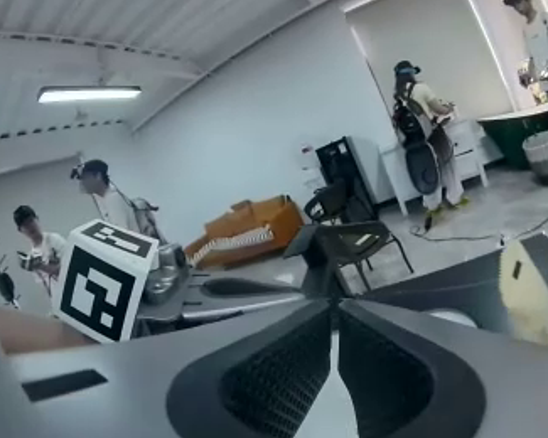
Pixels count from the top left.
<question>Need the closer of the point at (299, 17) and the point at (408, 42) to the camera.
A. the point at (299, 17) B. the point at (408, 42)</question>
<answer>B</answer>
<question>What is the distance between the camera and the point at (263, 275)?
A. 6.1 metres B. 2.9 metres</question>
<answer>B</answer>
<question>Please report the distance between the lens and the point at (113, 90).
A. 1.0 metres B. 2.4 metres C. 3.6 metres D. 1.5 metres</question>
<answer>B</answer>
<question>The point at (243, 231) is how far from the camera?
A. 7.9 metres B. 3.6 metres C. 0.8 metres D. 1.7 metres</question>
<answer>B</answer>
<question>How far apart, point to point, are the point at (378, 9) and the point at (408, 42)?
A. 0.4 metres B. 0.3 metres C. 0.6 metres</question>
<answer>C</answer>
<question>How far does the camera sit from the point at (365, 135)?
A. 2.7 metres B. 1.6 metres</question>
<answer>A</answer>
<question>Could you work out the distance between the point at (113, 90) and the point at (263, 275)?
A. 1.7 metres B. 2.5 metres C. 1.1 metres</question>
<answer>B</answer>
